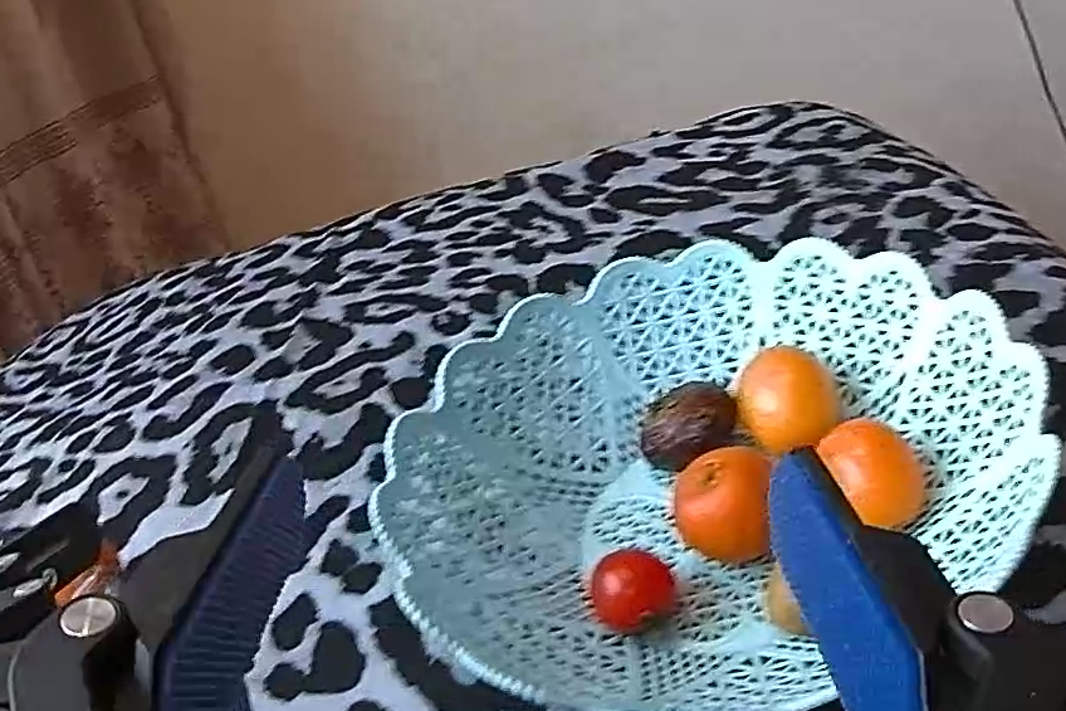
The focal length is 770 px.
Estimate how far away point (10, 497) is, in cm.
37.2
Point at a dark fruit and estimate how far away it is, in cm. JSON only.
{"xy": [688, 422], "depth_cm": 27.1}
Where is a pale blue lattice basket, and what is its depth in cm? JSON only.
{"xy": [521, 472], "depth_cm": 28.7}
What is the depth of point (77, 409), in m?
0.469
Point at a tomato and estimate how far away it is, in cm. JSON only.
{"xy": [632, 587], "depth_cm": 21.7}
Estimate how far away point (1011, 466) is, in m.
0.193
